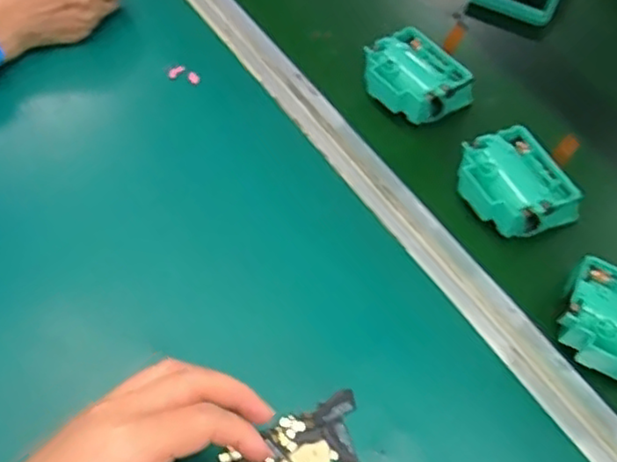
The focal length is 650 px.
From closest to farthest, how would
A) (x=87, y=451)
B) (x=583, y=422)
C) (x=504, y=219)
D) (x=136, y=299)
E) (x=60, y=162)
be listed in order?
(x=87, y=451)
(x=583, y=422)
(x=504, y=219)
(x=60, y=162)
(x=136, y=299)

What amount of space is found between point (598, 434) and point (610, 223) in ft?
2.03

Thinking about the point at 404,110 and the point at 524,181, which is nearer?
the point at 524,181

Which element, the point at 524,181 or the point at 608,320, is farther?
the point at 524,181

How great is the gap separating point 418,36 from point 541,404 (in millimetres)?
325

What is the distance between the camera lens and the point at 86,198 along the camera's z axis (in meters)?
0.62

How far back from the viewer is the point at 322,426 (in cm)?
38.7

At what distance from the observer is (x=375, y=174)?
503mm

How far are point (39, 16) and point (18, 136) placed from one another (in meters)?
0.10

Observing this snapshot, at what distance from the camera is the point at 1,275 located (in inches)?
24.29

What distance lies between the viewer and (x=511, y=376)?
41.2cm

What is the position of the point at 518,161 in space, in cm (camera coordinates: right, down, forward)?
(15.5, -5.2, 48.4)

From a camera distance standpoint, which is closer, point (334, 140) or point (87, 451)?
point (87, 451)

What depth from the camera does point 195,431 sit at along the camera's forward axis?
1.006 ft

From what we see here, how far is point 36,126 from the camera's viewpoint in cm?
54.2

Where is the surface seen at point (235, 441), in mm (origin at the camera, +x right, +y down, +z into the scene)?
(-36, 103, 320)

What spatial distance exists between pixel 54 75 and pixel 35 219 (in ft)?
0.46

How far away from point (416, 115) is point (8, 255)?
1.297 feet

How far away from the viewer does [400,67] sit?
538 millimetres

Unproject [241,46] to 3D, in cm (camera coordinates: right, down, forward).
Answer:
(-6.0, -16.4, 58.1)

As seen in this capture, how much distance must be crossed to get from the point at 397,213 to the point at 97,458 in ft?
0.91

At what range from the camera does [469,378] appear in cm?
41.7

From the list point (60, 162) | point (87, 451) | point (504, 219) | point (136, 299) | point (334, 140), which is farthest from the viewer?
point (136, 299)
